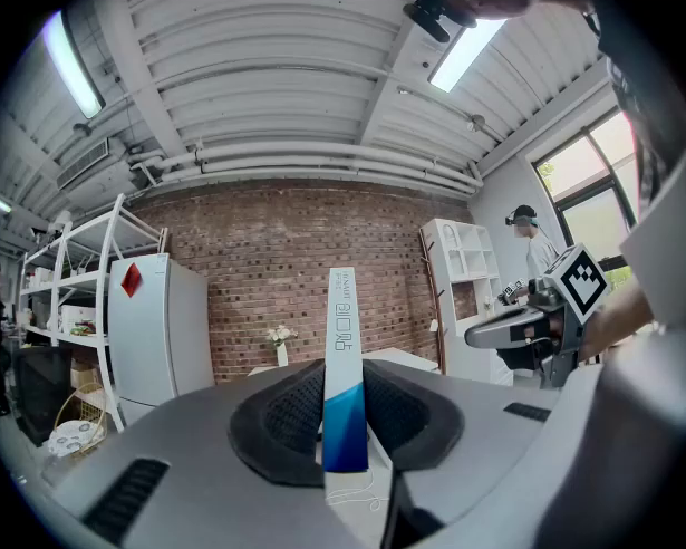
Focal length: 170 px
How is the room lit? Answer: Bright ceiling lights and window daylight
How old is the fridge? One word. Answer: Unknown
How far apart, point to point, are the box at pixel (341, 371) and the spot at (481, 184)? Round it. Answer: 3.1 m
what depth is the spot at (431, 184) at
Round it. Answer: 2.0 m
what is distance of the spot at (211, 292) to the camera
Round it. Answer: 1.2 m
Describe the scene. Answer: A gripper with dark pads holds a slim white and blue box in a room with a brick wall and a white metal ceiling. A white refrigerator and shelves stand on the left, and flowers in a white vase are near the wall. On the right, a person wearing headgear stands by a window, near another gripper-like device with a black and white marker.
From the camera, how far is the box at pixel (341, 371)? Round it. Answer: 0.1 m
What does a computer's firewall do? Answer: It monitors network traffic and blocks connections that its rules don't allow.
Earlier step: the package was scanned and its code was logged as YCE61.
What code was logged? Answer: The logged code was YCE61.
